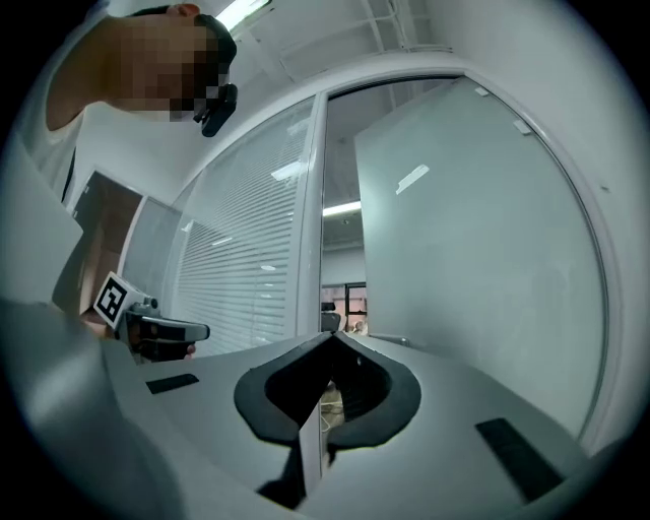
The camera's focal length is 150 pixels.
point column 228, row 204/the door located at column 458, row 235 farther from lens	Point column 228, row 204
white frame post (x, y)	column 311, row 223
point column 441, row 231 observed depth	32.2 centimeters
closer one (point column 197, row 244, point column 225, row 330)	Point column 225, row 330
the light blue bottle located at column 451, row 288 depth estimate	Not in frame
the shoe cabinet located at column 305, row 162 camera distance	Can't see any shoe cabinet
